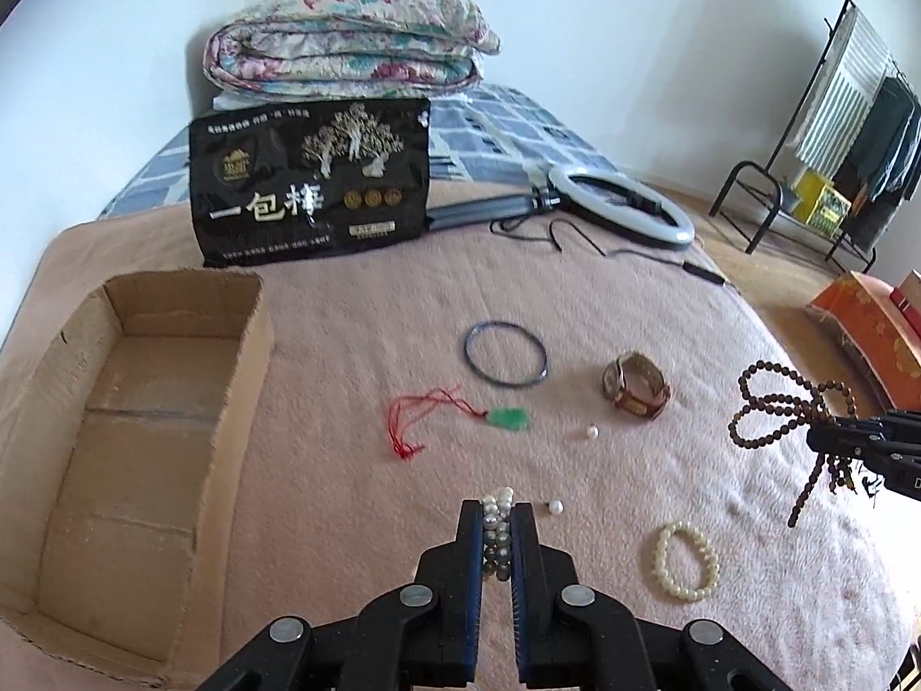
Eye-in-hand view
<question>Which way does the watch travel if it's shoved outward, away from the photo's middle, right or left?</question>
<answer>right</answer>
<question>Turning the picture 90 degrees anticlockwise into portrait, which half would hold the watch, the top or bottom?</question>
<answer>top</answer>
